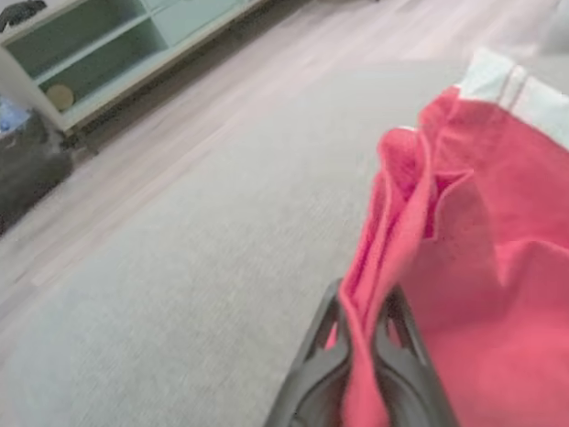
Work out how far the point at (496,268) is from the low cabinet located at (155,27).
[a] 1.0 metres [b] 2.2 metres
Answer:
b
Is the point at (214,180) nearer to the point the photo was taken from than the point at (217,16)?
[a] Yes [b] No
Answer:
a
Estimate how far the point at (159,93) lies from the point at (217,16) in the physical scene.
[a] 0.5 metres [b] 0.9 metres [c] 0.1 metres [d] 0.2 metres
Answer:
a
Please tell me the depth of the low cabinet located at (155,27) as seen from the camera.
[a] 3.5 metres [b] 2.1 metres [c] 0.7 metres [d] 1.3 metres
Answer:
b
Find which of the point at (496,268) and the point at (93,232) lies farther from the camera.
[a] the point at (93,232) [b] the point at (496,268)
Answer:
a
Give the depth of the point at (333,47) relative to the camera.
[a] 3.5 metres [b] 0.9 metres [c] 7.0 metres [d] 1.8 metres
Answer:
d
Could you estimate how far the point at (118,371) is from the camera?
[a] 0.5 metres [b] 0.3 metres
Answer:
b
